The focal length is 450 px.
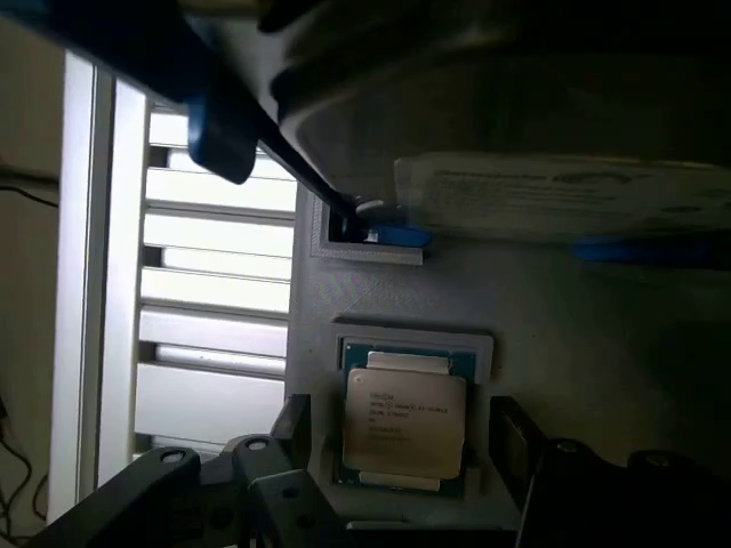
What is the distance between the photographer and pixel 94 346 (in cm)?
18.8

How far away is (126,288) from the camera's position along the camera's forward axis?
0.183 meters

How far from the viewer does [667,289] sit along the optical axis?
0.521 feet

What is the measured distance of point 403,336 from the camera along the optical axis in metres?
0.158

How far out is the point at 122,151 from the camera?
179mm

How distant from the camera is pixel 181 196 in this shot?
0.179 meters

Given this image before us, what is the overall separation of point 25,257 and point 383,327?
4.114 ft

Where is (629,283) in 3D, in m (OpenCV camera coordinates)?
(0.095, 0.002, 0.159)

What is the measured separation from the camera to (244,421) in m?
0.182

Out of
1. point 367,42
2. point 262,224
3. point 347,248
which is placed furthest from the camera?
point 262,224

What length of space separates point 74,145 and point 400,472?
17.9 cm

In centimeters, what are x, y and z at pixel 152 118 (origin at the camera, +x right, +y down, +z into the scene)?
(-8.5, -6.4, 17.8)

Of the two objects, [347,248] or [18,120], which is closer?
[347,248]

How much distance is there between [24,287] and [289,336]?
1228mm

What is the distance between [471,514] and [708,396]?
9.7 centimetres

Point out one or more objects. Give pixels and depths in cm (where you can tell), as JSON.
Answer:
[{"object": "cpu", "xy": [406, 425], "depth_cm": 15.6}, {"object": "grey holder", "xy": [482, 348], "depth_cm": 15.6}, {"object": "silver hard drive", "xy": [560, 194]}]

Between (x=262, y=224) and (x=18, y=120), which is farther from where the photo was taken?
(x=18, y=120)

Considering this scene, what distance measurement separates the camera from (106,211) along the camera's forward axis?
0.185m
